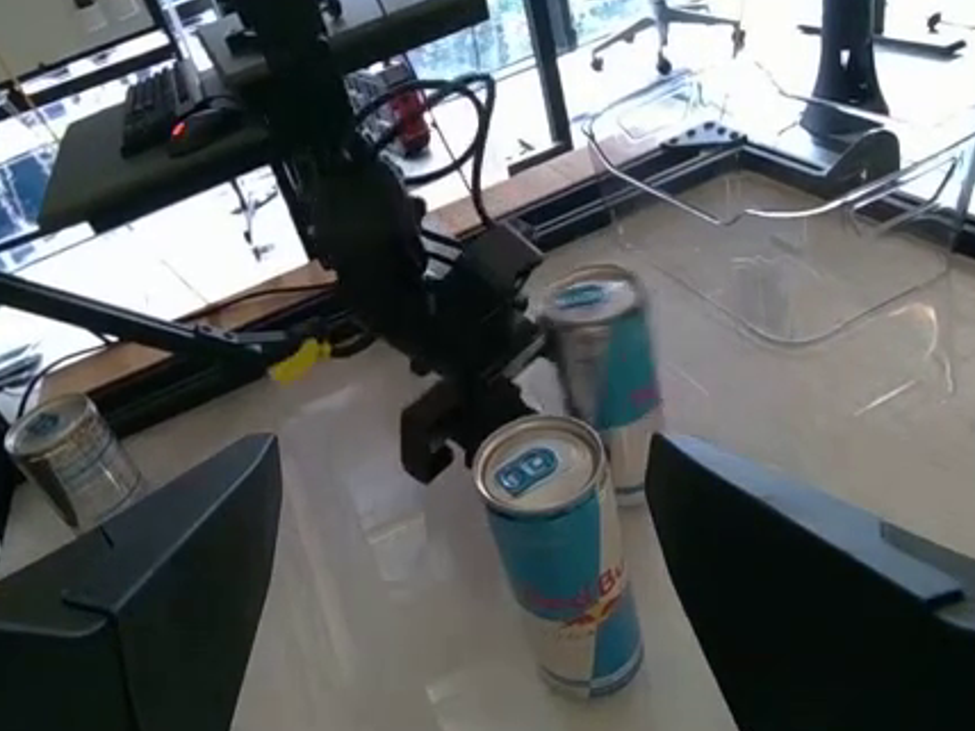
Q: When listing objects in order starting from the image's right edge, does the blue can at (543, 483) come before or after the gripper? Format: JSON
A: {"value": "before"}
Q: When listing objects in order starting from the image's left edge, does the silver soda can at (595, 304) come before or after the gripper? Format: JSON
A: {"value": "after"}
